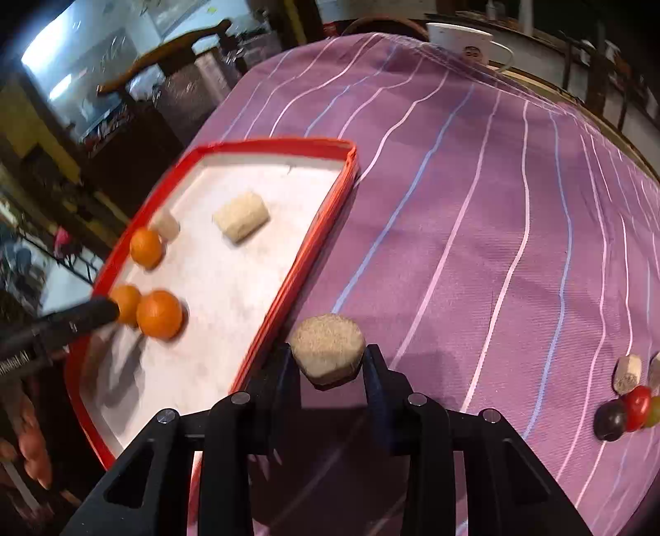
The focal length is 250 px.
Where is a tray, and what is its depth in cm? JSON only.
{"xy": [318, 235], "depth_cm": 13.4}
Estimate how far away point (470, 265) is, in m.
0.132
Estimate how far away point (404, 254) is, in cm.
14.5
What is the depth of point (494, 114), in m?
0.201
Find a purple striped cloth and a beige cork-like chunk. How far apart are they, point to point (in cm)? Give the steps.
Purple striped cloth: at (474, 206), depth ≈ 14.7 cm
Beige cork-like chunk: at (328, 349), depth ≈ 10.7 cm
Offset across the image ≈ 13.0 cm
Depth offset = 14.7 - 10.7 = 4.0 cm
Straight-line distance = √(offset across the image² + depth offset²) = √(13.0² + 4.0²) = 13.6 cm
